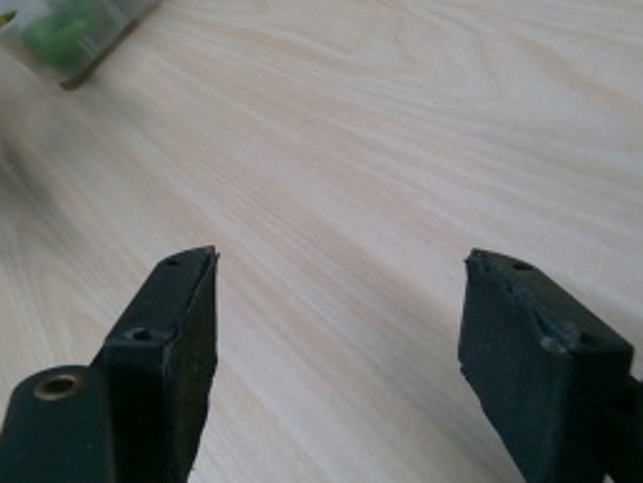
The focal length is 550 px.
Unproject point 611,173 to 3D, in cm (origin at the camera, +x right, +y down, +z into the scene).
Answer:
(8.1, -1.9, 15.7)

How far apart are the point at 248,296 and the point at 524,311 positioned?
0.121 m

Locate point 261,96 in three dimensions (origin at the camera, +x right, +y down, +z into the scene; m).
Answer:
(-0.027, -0.065, 0.243)

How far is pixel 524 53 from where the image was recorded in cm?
19.2

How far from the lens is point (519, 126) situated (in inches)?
7.00

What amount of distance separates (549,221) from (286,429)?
9.6cm

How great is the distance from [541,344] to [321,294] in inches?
4.15

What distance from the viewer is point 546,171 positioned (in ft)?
0.546

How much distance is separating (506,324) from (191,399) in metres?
0.050

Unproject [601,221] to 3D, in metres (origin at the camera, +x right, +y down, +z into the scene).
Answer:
(0.076, -0.005, 0.152)

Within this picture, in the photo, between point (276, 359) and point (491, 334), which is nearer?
point (491, 334)

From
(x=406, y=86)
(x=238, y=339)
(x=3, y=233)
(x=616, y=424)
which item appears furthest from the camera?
(x=3, y=233)

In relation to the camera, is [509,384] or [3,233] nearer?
[509,384]

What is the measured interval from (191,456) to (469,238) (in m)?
0.111

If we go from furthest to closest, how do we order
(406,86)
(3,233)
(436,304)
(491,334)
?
(3,233) > (406,86) > (436,304) > (491,334)

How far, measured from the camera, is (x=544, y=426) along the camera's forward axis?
7.7cm

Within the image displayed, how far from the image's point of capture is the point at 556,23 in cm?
19.3

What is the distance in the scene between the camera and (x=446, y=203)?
6.89 inches

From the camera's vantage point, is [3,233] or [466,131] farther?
[3,233]

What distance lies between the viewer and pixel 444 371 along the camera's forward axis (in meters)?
0.149

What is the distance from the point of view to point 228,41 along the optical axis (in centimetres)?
27.7

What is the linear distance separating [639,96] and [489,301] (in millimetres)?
111

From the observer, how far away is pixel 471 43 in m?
0.205
